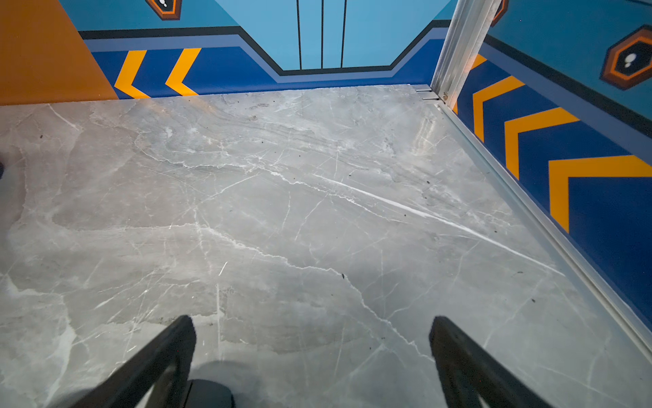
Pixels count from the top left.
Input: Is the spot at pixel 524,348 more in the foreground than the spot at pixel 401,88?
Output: Yep
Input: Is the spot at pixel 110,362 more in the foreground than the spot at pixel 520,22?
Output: Yep
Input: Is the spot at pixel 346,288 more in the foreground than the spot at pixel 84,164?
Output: Yep
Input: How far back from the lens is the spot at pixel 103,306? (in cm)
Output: 17.0 centimeters
